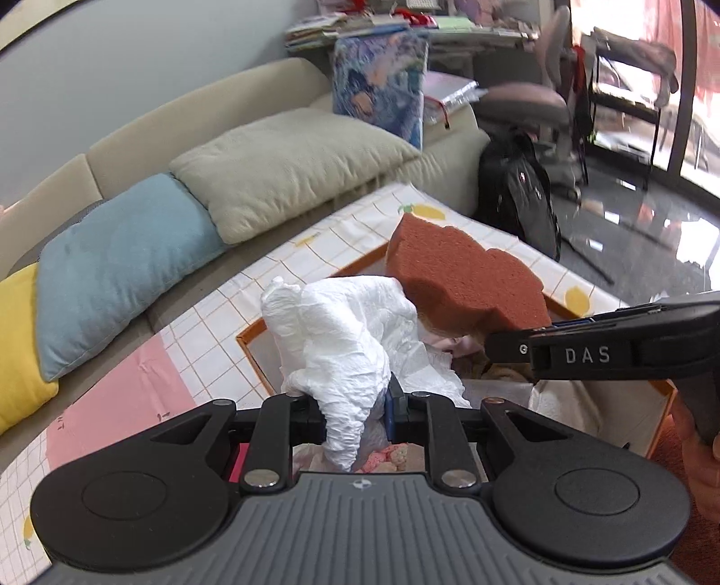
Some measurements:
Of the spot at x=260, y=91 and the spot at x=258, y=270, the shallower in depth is the spot at x=258, y=270.
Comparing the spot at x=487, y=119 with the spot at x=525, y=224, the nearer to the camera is the spot at x=525, y=224.
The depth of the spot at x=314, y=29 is 40.5 inches.
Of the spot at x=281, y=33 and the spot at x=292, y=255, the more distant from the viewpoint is the spot at x=281, y=33.
